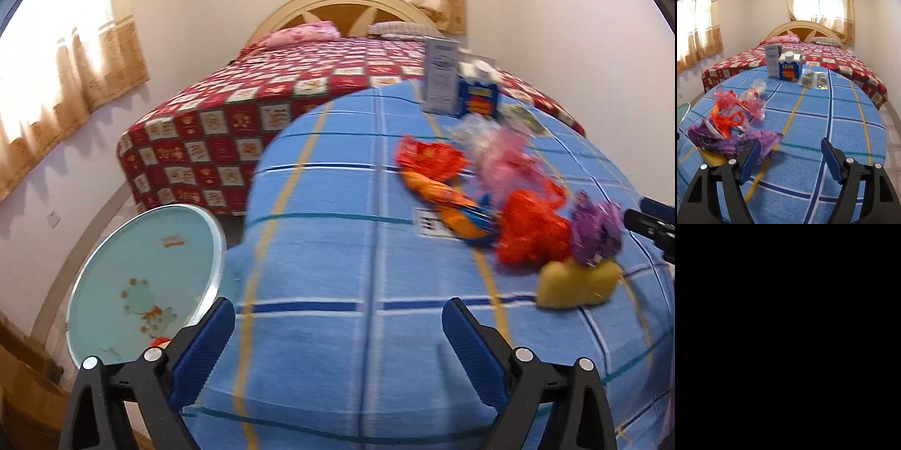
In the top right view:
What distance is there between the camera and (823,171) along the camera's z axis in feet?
0.416

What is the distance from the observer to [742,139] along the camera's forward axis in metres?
0.129

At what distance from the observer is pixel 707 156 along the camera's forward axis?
11.3cm

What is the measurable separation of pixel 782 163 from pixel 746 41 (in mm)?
3172

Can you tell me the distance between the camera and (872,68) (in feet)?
5.433

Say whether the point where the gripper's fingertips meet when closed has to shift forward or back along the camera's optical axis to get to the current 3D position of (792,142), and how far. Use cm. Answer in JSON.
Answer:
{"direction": "forward", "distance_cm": 4.5}

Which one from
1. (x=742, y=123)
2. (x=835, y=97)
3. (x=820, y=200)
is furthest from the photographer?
(x=835, y=97)

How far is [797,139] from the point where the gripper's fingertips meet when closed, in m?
0.051

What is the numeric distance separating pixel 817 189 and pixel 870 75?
2.312 feet

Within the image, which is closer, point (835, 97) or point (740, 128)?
point (740, 128)

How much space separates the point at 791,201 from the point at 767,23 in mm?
3021

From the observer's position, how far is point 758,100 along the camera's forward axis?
21.9cm

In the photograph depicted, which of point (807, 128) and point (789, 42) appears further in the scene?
point (789, 42)

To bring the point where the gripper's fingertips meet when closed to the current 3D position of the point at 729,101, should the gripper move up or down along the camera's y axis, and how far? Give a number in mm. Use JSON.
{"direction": "up", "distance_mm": 59}

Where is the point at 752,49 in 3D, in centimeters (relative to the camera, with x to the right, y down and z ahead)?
(-59.3, -100.8, 143.5)

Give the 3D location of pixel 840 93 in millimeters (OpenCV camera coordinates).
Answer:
(147, -53, 278)

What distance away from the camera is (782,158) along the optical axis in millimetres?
150

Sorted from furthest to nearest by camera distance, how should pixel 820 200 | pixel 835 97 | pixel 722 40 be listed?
pixel 722 40 > pixel 835 97 > pixel 820 200

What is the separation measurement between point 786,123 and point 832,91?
0.577 ft

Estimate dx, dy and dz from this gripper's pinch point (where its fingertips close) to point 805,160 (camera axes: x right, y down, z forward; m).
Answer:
(0.022, 0.034, 0.016)

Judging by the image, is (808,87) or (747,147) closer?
(747,147)

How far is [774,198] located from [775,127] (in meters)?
0.129

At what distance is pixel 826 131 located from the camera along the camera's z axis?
185 mm

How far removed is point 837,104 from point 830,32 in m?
2.411

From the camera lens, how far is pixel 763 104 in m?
0.222

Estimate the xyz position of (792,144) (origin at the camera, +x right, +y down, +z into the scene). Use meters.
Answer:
(0.007, 0.053, 0.170)

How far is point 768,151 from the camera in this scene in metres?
0.132
